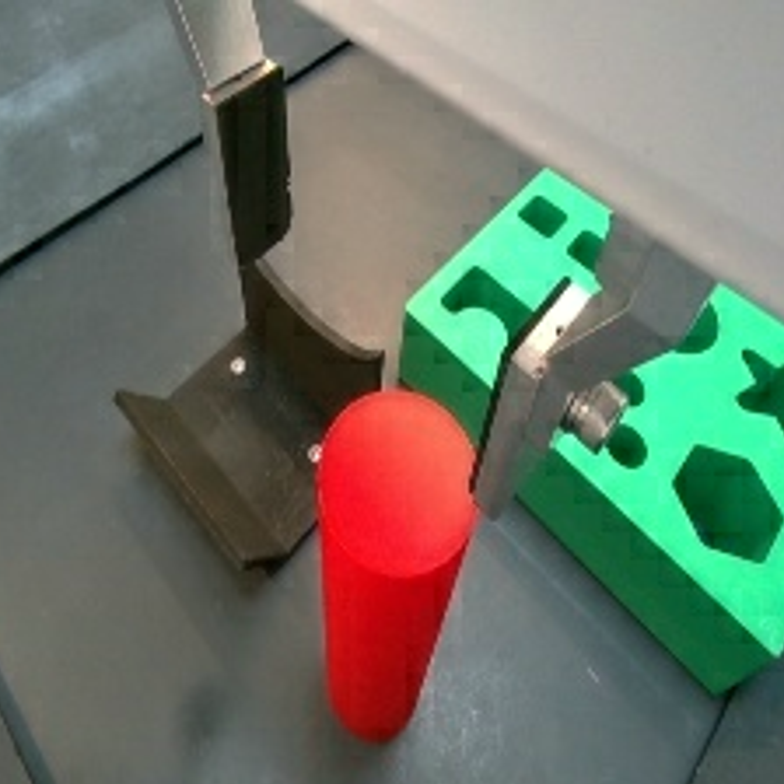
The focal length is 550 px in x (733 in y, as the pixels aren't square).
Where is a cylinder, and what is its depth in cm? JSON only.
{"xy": [390, 561], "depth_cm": 15.3}
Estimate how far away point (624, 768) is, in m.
0.269
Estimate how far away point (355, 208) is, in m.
0.451
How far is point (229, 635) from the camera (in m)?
0.298
